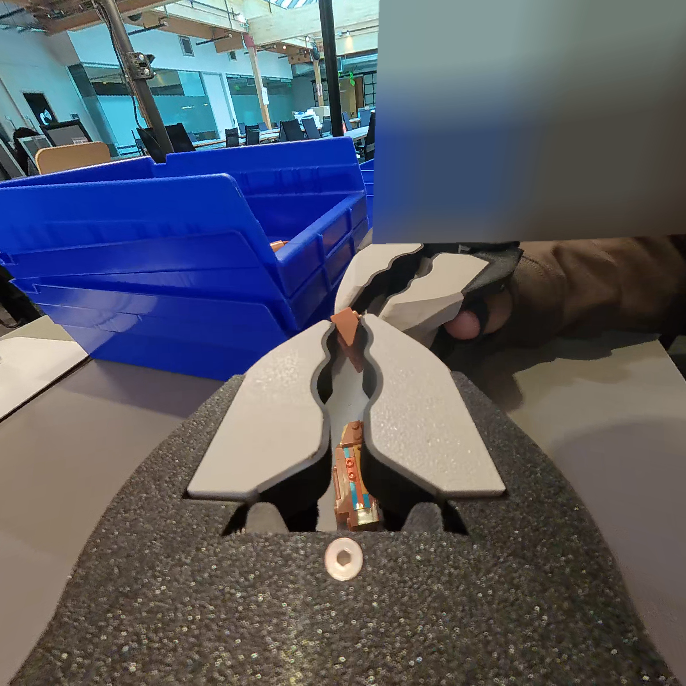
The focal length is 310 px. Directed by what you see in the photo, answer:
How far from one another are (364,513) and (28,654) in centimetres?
17.8

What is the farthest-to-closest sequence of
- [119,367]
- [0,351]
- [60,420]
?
[0,351] → [119,367] → [60,420]

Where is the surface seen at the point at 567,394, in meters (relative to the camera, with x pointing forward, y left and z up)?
(0.251, -0.182, -0.042)

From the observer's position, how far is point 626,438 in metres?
0.215

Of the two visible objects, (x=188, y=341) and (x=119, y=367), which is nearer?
(x=188, y=341)

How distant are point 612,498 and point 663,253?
0.715 feet

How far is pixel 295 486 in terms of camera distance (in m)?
0.069

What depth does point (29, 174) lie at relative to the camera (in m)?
2.537

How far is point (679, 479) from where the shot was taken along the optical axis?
0.623 ft

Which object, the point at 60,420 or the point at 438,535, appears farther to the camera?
the point at 60,420

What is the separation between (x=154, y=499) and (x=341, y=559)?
0.039 meters

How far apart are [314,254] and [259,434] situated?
0.189 meters

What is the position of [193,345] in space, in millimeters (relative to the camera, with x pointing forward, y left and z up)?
(279, 132, -2)

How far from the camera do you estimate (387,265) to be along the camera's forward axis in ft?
0.570

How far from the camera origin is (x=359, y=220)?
33.4 cm

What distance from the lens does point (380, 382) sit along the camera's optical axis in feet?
0.302

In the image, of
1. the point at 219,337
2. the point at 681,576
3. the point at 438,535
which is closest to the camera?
the point at 438,535

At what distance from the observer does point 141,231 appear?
21.6cm

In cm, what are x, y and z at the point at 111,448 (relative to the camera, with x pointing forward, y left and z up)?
(25.6, 18.7, -8.5)

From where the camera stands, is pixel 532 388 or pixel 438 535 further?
pixel 532 388

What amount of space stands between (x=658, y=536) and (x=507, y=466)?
0.611 feet

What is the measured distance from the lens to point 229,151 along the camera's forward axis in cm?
37.1

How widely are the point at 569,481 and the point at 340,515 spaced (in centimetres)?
14.6
